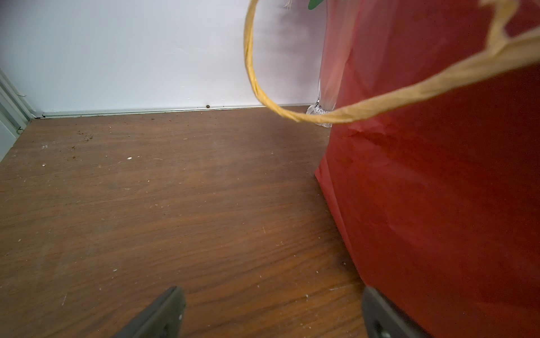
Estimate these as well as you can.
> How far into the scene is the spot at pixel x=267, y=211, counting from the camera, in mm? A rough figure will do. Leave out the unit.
260
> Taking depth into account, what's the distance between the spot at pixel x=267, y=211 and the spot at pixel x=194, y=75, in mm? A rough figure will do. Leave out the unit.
327
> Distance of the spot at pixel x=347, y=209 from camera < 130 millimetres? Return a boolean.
False
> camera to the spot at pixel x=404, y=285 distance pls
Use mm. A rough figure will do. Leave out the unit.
150
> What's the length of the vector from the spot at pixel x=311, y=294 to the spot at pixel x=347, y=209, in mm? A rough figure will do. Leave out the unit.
92
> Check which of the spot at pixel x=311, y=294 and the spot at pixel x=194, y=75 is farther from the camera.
spot at pixel x=194, y=75
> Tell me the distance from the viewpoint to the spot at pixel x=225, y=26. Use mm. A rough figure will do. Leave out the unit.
371
